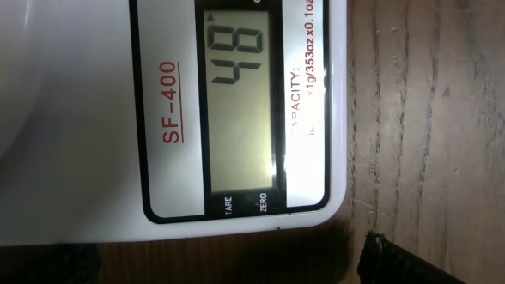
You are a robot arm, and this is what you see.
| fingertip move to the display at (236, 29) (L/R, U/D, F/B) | 0.2 cm to the right / 6.9 cm up / 2.1 cm forward |
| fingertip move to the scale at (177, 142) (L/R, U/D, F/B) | 1.5 cm to the left / 3.9 cm up / 0.6 cm forward |
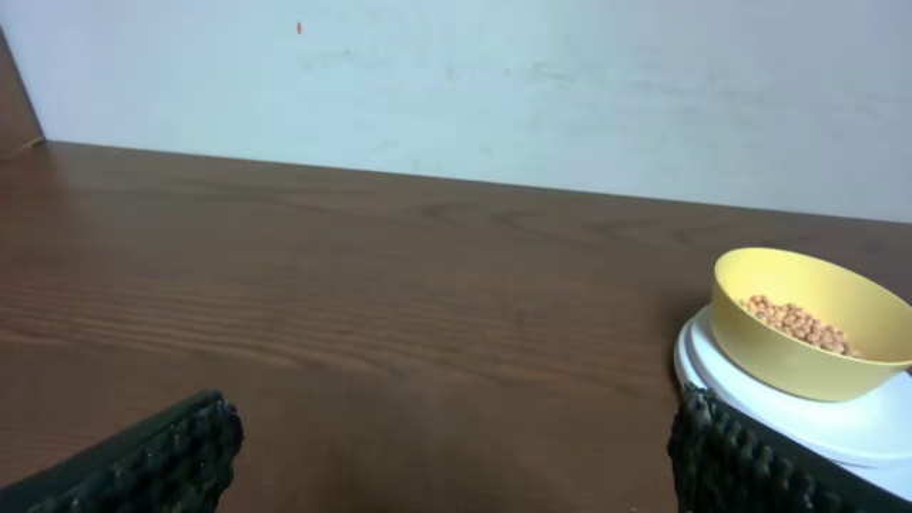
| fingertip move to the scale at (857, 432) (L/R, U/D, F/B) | 22.9 cm to the right / 13.3 cm down / 12.2 cm forward |
